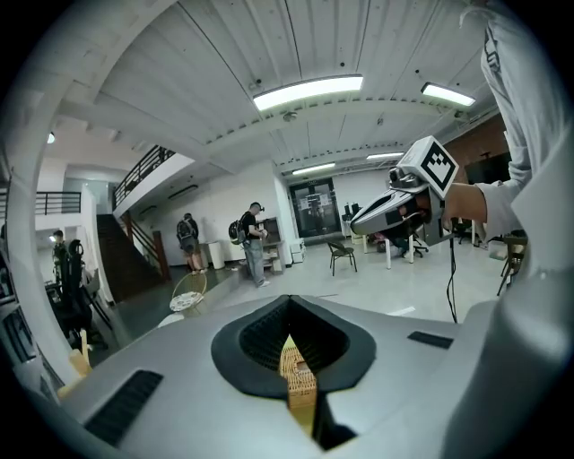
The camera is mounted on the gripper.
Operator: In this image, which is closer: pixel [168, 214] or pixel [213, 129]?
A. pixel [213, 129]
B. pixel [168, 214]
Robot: A
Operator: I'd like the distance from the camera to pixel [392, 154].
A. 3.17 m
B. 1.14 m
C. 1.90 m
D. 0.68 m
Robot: A
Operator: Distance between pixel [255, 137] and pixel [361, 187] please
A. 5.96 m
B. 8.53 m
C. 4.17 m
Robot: C
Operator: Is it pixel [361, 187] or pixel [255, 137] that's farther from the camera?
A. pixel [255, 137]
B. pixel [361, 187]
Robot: B
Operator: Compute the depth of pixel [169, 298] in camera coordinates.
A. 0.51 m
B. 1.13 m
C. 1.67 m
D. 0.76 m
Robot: C
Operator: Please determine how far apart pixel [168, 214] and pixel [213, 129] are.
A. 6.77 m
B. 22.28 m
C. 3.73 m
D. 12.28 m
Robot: C
